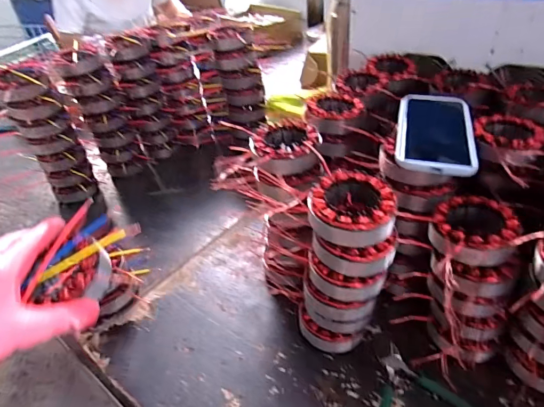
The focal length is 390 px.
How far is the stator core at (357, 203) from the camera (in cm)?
41.0
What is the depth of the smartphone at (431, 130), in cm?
47.8
